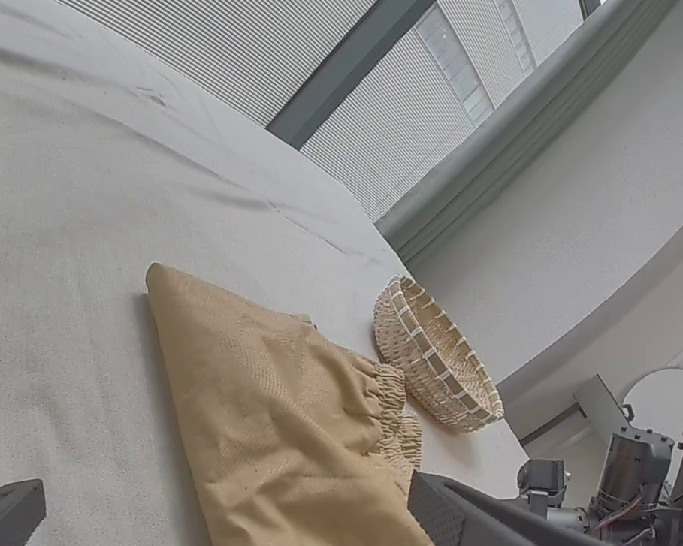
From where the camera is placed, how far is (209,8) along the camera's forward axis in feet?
3.385

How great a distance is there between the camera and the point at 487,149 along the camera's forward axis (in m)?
1.814

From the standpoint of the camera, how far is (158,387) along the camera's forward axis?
226 millimetres

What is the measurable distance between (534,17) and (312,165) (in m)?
1.272

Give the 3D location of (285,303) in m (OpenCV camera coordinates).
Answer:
(-0.063, 0.035, 0.449)

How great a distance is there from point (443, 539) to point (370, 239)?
1137 mm

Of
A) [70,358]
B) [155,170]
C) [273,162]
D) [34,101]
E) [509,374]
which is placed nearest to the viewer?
[70,358]

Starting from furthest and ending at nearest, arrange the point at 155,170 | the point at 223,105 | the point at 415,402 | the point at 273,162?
the point at 223,105
the point at 273,162
the point at 415,402
the point at 155,170

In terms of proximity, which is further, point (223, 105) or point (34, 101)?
point (223, 105)

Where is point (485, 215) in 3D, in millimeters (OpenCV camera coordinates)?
(778, -305, 2119)

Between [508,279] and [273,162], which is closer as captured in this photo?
[273,162]

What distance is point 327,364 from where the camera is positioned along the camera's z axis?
341 millimetres

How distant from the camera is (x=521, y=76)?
70.07 inches

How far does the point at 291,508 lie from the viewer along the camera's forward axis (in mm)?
195

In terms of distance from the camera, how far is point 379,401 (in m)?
0.354

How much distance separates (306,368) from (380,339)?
259mm

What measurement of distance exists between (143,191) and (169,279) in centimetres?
16.7

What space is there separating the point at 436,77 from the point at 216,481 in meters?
1.718

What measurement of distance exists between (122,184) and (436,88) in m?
1.561

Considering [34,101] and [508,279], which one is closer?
[34,101]

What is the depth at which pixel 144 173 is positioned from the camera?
39.0cm

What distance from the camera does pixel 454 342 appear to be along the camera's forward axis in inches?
29.78

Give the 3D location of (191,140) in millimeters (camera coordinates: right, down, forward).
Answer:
(-235, -221, 586)
